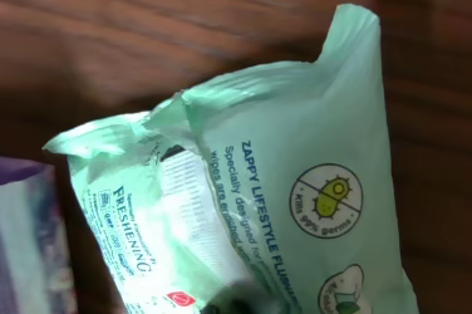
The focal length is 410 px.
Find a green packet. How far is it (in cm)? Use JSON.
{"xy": [234, 186], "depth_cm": 8.1}
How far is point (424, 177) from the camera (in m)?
0.098
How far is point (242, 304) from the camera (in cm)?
8.9
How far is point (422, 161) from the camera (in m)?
0.098
